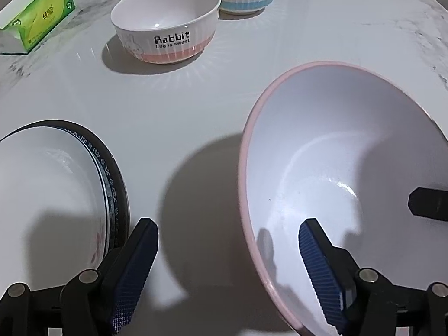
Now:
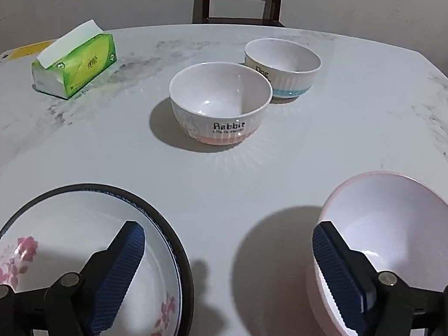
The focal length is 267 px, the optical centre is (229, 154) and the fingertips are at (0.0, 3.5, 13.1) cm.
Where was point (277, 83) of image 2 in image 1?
out of view
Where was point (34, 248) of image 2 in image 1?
out of view
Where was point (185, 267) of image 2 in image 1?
[120, 189]
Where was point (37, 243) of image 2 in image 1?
out of view
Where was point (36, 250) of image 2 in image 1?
out of view
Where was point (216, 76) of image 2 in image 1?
out of view
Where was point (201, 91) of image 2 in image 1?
[148, 14]
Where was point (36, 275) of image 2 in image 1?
out of view
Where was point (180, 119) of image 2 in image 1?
[123, 42]
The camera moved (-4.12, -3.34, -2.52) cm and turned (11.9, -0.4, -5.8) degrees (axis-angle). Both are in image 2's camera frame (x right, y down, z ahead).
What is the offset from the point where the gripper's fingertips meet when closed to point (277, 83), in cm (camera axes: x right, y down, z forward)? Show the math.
Same point in image 1: out of view, so can't triangulate
Depth ≈ 33.9 cm
Right of the camera ≈ 6.3 cm
Down from the camera ≈ -9.4 cm
From the fingertips = (right, down, depth) - fingertips = (6.3, -9.4, 33.9) - (0.0, 3.5, 13.1) = (6.3, -12.9, 20.8) cm
If I closed now, would that point be between the fingertips? no
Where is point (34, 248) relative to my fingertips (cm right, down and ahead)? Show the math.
Same point in image 1: out of view, so can't triangulate
Depth ≈ 17.8 cm
Right of the camera ≈ -17.1 cm
Down from the camera ≈ 8.3 cm
From the fingertips = (right, down, depth) - fingertips = (-17.1, 8.3, 17.8) - (0.0, 3.5, 13.1) = (-17.1, 4.8, 4.7) cm
If I closed now, would that point be between the fingertips? no
